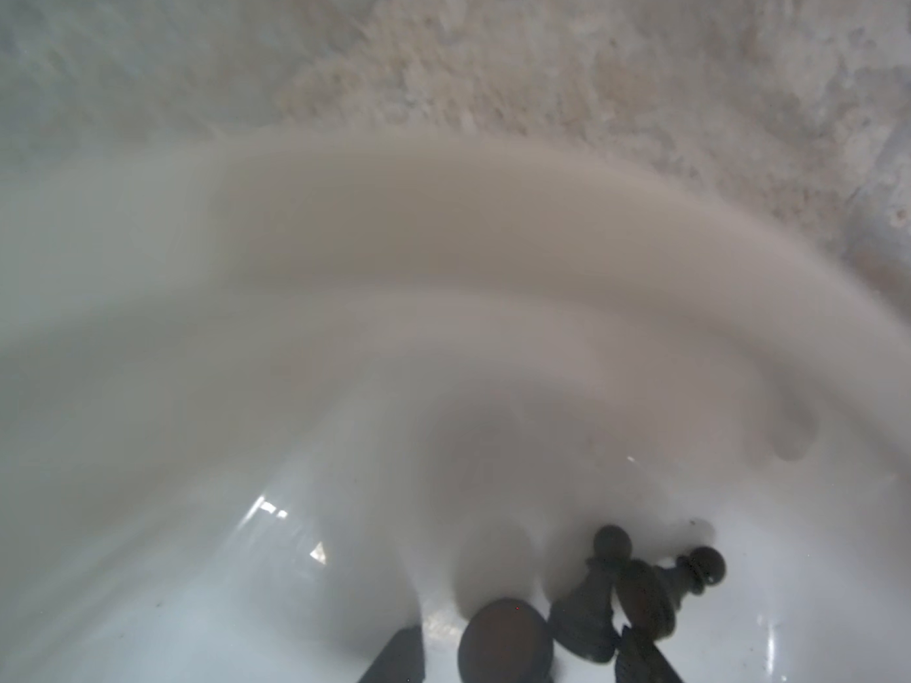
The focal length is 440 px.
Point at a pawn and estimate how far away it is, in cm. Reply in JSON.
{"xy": [505, 660], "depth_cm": 9.4}
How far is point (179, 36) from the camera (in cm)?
6.7
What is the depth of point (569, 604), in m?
0.098
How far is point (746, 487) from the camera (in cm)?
10.5
